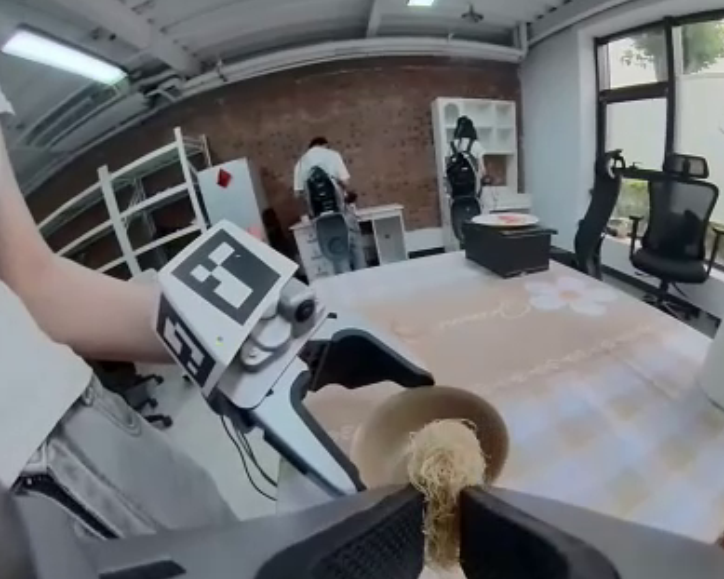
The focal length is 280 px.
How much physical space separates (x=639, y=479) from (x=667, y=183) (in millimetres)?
2398

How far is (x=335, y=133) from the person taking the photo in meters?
3.216

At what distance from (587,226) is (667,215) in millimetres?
917

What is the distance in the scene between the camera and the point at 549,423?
197 mm

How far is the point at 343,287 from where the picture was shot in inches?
26.98

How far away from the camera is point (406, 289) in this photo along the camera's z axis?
0.591 meters

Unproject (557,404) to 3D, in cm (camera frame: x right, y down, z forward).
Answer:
(18.9, 11.0, 21.4)

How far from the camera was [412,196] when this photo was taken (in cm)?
347.2

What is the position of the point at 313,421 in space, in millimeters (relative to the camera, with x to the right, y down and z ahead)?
(-35, 84, 175)

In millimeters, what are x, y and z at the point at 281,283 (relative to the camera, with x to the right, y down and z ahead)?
(-56, -5, 204)

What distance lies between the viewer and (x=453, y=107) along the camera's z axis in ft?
9.647

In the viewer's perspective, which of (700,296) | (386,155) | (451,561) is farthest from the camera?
(386,155)

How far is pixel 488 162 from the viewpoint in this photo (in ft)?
10.577

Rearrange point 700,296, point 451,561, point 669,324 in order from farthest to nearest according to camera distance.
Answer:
point 700,296 > point 669,324 > point 451,561

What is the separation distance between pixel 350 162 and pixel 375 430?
3.506 m

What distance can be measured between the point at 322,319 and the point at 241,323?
7.2 cm

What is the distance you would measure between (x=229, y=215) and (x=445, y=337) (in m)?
2.941

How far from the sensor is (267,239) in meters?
2.936

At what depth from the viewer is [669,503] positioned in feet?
0.277

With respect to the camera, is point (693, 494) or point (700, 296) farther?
point (700, 296)

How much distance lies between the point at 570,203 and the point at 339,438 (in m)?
3.425

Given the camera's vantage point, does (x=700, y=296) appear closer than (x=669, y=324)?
No
